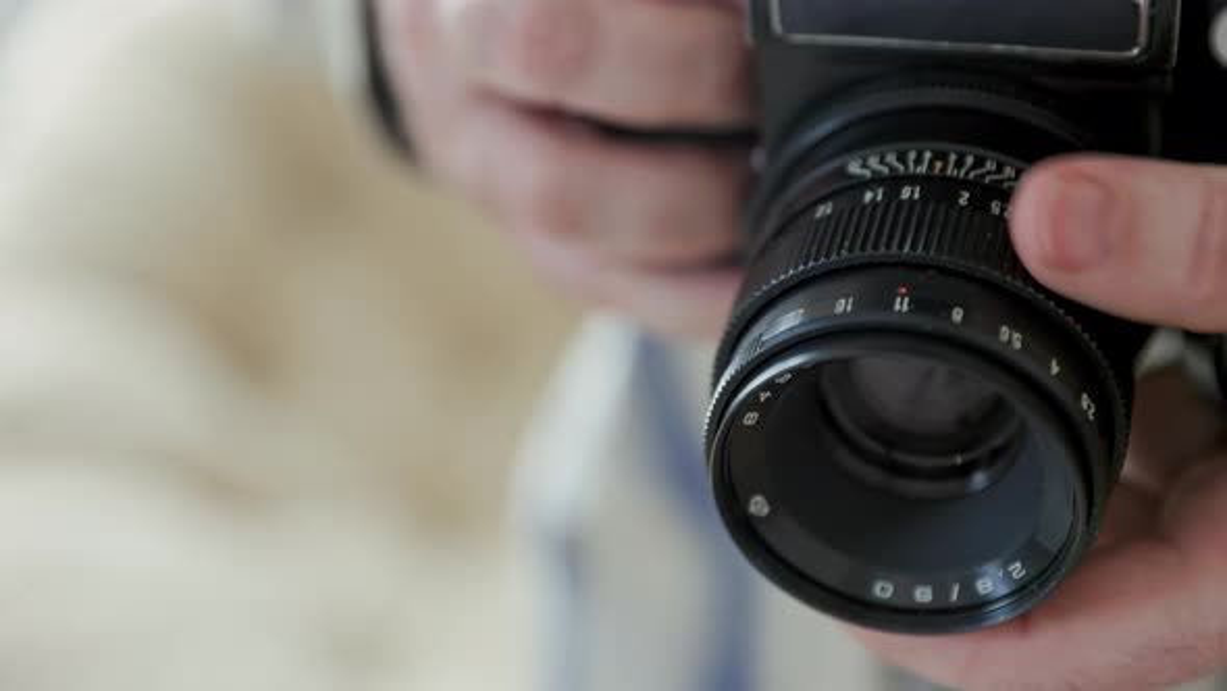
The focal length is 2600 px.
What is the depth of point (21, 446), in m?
0.611
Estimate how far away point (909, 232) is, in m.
0.381
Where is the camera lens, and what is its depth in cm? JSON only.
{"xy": [911, 371], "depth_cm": 41.3}
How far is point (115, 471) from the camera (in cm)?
62.0
